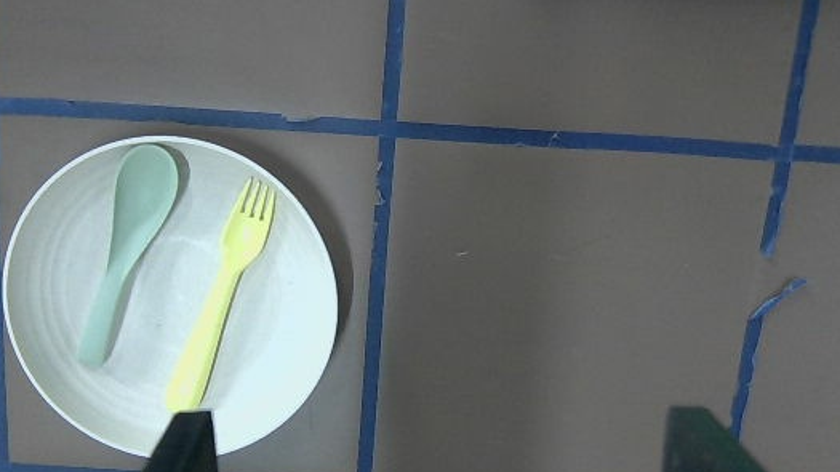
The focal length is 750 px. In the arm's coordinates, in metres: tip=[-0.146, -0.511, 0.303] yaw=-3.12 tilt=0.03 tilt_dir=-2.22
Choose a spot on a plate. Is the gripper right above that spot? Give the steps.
Plate: at (284, 316)
Where the gripper would land: (404, 222)
Offset right in the image ≈ -0.076 m
Offset up in the image ≈ -0.058 m
Image right, in the arm's axes = (cos(yaw), sin(yaw)) = (cos(-3.12), sin(-3.12)) = (-1.000, -0.022)
Image up, in the arm's axes = (-sin(yaw), cos(yaw)) = (0.022, -1.000)
Move = offset right * image right + offset up * image up = -0.076 * (-1.000, -0.022) + (-0.058) * (0.022, -1.000) = (0.075, 0.060) m
New position = tip + move = (-0.146, -0.511) + (0.075, 0.060) = (-0.071, -0.451) m
Distance to move = sqrt(0.075^2 + 0.060^2) = 0.096 m
Lined up (within 0.02 m)? 0.096 >= 0.02, so no
